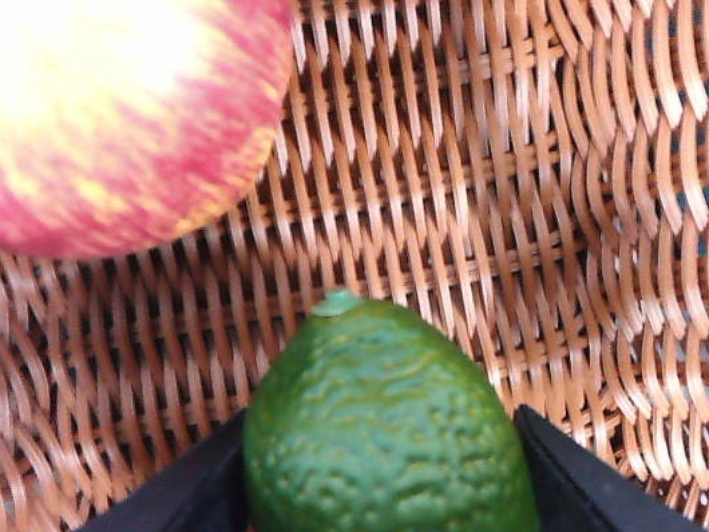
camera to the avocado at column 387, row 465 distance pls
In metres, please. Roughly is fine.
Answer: The avocado at column 387, row 465 sits about 0.09 metres away.
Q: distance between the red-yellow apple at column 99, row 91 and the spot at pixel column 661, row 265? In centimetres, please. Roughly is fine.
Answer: That's roughly 11 centimetres.
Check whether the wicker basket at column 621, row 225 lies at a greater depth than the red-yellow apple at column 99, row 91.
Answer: Yes
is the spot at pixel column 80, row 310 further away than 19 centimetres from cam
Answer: No
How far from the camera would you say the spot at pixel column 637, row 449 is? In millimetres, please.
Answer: Roughly 145 millimetres from the viewpoint.
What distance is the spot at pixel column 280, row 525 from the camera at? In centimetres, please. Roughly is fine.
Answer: 9 centimetres, roughly.
